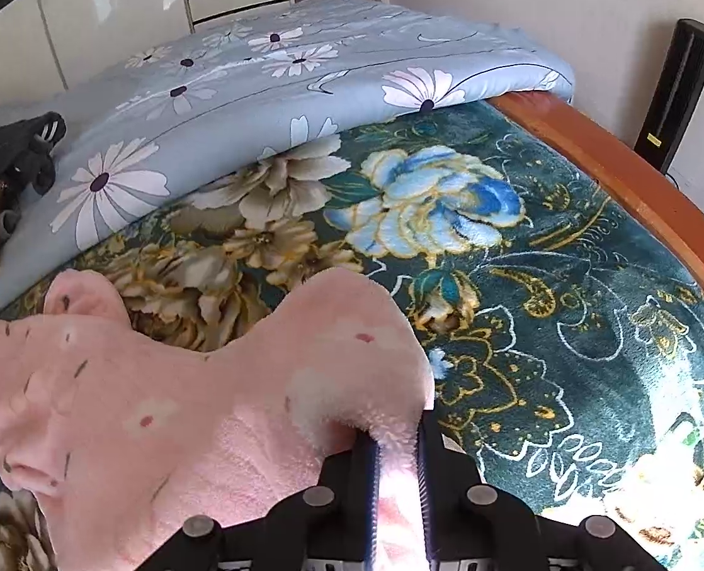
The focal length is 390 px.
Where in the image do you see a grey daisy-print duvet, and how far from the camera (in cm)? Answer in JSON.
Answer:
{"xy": [270, 73], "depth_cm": 55.8}

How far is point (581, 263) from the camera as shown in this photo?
0.326 meters

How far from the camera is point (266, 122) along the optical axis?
45.8 centimetres

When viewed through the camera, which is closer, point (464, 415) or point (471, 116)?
point (464, 415)

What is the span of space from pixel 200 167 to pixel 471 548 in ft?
1.606

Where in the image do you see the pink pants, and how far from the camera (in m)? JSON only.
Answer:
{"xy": [157, 394], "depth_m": 0.191}

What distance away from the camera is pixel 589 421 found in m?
0.234

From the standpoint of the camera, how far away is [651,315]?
27.9cm

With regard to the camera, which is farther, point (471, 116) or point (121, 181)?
point (471, 116)

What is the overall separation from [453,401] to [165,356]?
200 mm

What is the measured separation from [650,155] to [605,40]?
56.9cm

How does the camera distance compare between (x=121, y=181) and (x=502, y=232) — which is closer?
(x=502, y=232)

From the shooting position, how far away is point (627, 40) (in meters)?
1.007

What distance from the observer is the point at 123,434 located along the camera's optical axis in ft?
0.550

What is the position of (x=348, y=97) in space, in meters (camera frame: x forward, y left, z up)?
(0.471, 0.010, 0.251)

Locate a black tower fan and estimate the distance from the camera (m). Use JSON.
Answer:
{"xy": [673, 92], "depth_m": 0.810}

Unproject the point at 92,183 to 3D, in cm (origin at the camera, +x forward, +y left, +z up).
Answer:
(44.0, 36.6, 15.0)

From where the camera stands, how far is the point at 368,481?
0.080 meters

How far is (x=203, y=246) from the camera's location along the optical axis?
1.321 ft

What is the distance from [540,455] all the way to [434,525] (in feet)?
0.683
